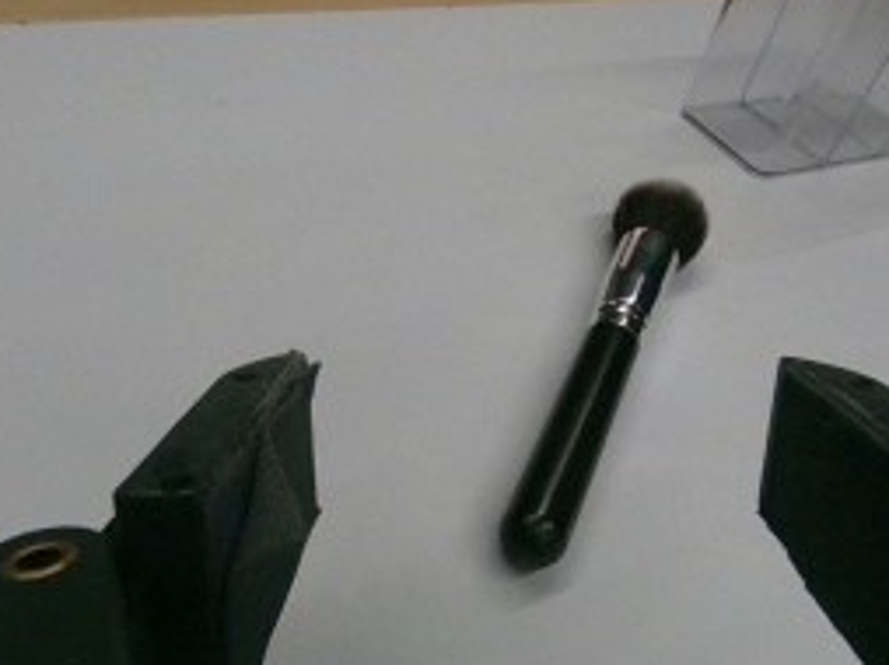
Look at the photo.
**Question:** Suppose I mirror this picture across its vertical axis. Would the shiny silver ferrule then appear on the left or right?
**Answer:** left

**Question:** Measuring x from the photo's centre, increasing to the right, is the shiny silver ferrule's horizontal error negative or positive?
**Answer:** positive

